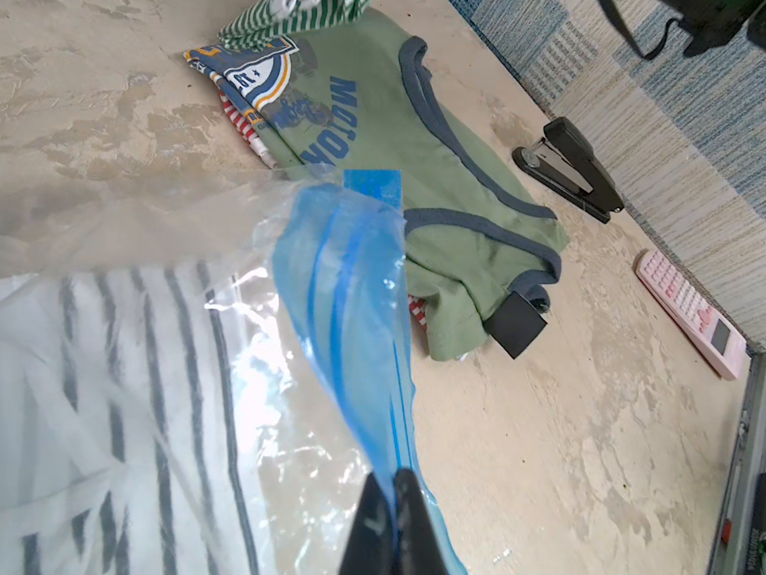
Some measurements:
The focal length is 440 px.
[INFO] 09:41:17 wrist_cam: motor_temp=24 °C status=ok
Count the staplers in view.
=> One stapler
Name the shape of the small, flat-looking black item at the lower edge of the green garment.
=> Roughly square
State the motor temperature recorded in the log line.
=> The logged motor temperature is 24 °C.
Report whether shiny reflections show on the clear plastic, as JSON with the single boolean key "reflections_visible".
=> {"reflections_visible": true}
From this photo, how wide is the small black block at (x=514, y=324), in inches? Just the number.
=> 1.4
Would you say the small black block at (x=514, y=324) or the black stapler at (x=570, y=169) is farther from the camera?
=> black stapler
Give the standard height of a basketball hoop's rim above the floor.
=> A standard basketball rim is 10 feet (about 3.05 metres) above the floor.
